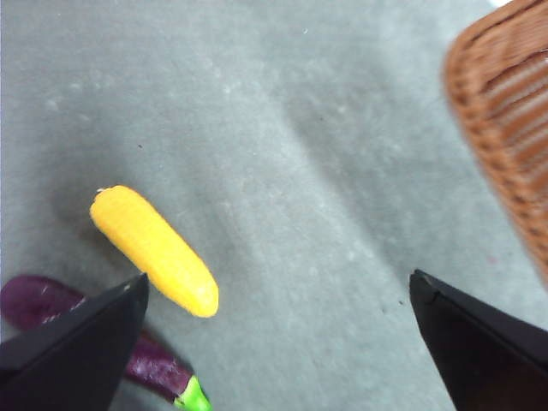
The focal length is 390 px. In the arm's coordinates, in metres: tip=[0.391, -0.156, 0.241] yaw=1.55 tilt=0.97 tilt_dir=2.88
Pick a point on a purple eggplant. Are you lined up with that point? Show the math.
Purple eggplant: at (32, 300)
Going straight down, the gripper lands at: (193, 379)
Offset right in the picture ≈ -0.117 m
Offset up in the picture ≈ 0.043 m
Picture right, in the arm's axes = (cos(yaw), sin(yaw)) = (cos(1.55), sin(1.55)) = (0.021, 1.000)
Picture up, in the arm's axes = (-sin(yaw), cos(yaw)) = (-1.000, 0.021)
Move = offset right · picture right + offset up · picture up = -0.117 · (0.021, 1.000) + 0.043 · (-1.000, 0.021) = (-0.045, -0.116) m
New position = tip + move = (0.391, -0.156) + (-0.045, -0.116) = (0.346, -0.272) m
Length of the move = √((-0.045)² + (-0.116)²) = 0.124 m
Lined up (within 0.02 m)? 0.124 ≥ 0.02, so no
